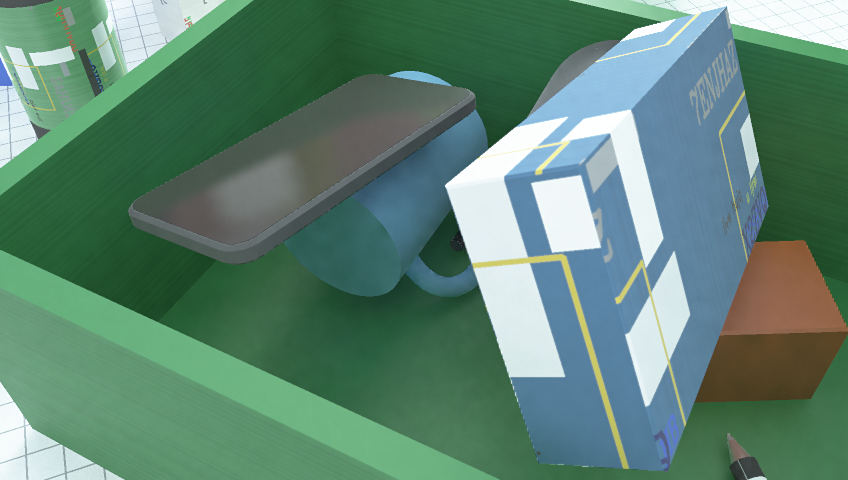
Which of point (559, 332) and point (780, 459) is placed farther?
point (780, 459)

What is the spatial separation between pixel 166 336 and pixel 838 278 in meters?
0.329

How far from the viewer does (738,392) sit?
0.354 m

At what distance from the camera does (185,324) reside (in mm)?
397

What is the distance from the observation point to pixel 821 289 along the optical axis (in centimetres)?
33.8

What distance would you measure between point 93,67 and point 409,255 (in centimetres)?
20.8

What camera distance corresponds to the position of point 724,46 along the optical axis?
31.2cm

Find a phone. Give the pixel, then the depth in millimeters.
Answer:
(299,167), 316 millimeters

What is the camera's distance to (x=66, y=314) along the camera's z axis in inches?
9.90

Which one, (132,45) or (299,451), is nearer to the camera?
(299,451)

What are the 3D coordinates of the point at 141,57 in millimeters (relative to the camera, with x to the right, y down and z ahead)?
(-198, -128, 570)

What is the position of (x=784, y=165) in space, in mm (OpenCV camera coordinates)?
(169, -35, 380)

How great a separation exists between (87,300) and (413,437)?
0.506 ft

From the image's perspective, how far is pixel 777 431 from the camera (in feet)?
1.146

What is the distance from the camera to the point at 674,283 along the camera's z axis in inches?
9.17

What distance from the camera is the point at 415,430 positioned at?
1.159 feet

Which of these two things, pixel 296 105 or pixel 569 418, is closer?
pixel 569 418
